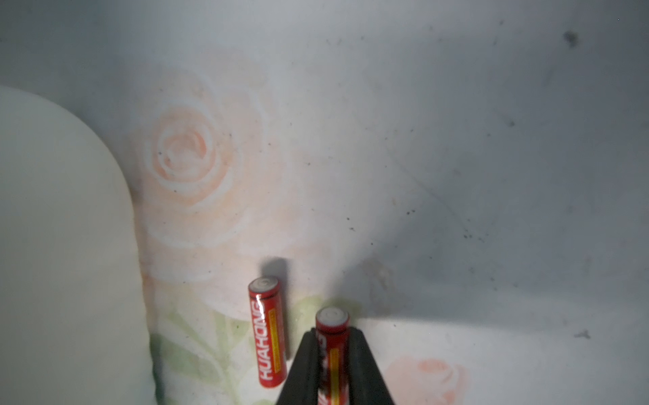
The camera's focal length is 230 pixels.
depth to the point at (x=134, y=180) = 0.103 m
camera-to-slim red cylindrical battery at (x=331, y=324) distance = 0.084 m
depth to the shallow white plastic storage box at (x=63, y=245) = 0.074 m
